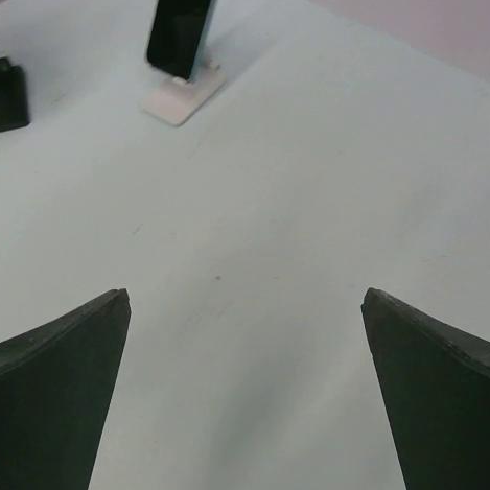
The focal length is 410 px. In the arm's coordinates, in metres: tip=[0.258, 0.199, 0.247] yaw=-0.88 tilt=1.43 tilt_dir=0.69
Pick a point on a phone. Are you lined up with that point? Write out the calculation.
Phone: at (182, 21)
Spot straight below the gripper: (254, 409)
Gap right in the image ~ -0.073 m
Gap up in the image ~ 0.381 m
Image right, in the arm's axes = (cos(yaw), sin(yaw)) = (cos(-0.88), sin(-0.88)) = (0.637, -0.771)
Image up, in the arm's axes = (-sin(yaw), cos(yaw)) = (0.771, 0.637)
Move = gap right * image right + gap up * image up = -0.073 * (0.637, -0.771) + 0.381 * (0.771, 0.637) = (0.247, 0.299) m
New position = tip + move = (0.258, 0.199) + (0.247, 0.299) = (0.505, 0.498) m
Distance to move = sqrt(0.247**2 + 0.299**2) = 0.388 m
Lined up (within 0.02 m)? 0.388 >= 0.02, so no
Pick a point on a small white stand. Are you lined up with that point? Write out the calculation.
Small white stand: at (177, 99)
Spot straight below the gripper: (254, 409)
Gap right in the image ~ -0.095 m
Gap up in the image ~ 0.372 m
Image right, in the arm's axes = (cos(yaw), sin(yaw)) = (cos(-0.88), sin(-0.88)) = (0.637, -0.771)
Image up, in the arm's axes = (-sin(yaw), cos(yaw)) = (0.771, 0.637)
Move = gap right * image right + gap up * image up = -0.095 * (0.637, -0.771) + 0.372 * (0.771, 0.637) = (0.226, 0.310) m
New position = tip + move = (0.258, 0.199) + (0.226, 0.310) = (0.484, 0.509) m
Distance to move = sqrt(0.226**2 + 0.310**2) = 0.384 m
Lined up (within 0.02 m)? 0.384 >= 0.02, so no
